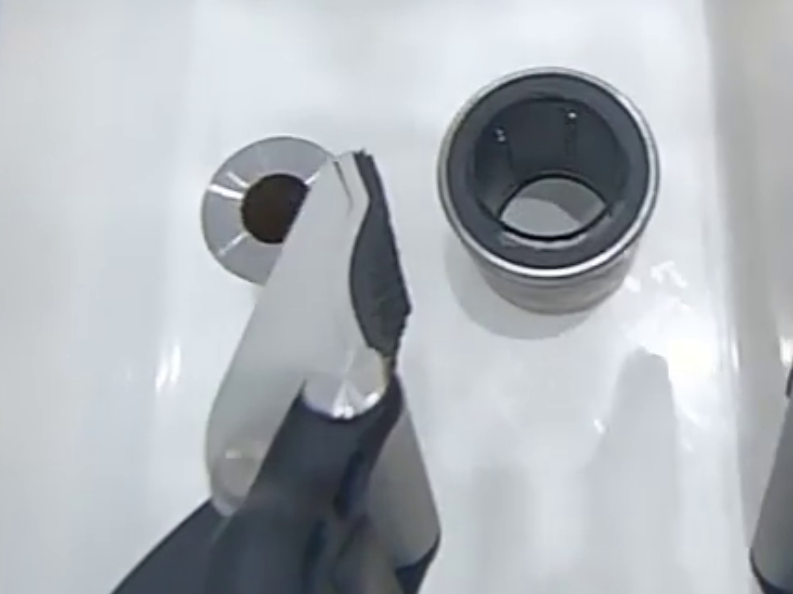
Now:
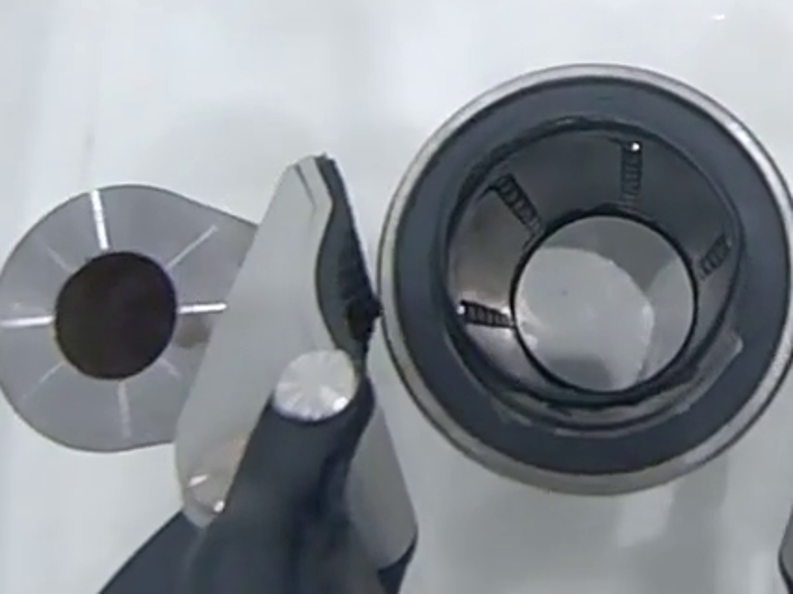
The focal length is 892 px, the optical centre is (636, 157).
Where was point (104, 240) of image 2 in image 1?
[268, 168]
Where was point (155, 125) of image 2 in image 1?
[260, 119]
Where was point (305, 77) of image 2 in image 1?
[360, 89]
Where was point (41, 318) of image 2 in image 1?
[234, 207]
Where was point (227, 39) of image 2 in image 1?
[308, 64]
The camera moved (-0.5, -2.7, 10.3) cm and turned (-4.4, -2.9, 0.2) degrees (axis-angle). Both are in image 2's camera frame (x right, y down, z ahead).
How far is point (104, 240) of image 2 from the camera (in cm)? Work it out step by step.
In image 1: (268, 168)
Lens distortion: small
Corrected for the turn = (268, 168) rotated by (4.4, 2.9, -0.2) degrees = (319, 101)
Shift in x = 319 - 104 = 215 px
Pixels from centre = 319 - 636 = -317 px
Depth = (focal length · move right - pixels from centre · move ahead) / shift = (892 · (-0.5) - (-317) · 10.3) / 215 = (-446 - (-3265.1)) / 215 = 2819.1 / 215 = 13.1 cm
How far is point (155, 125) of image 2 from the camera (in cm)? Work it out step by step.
In image 1: (260, 119)
Lens distortion: small
Corrected for the turn = (260, 119) rotated by (4.4, 2.9, -0.2) degrees = (310, 53)
Shift in x = 310 - 155 = 155 px
Pixels from centre = 310 - 636 = -326 px
Depth = (focal length · move right - pixels from centre · move ahead) / shift = (892 · (-0.5) - (-326) · 10.3) / 155 = (-446 - (-3357.8)) / 155 = 2911.8 / 155 = 18.8 cm
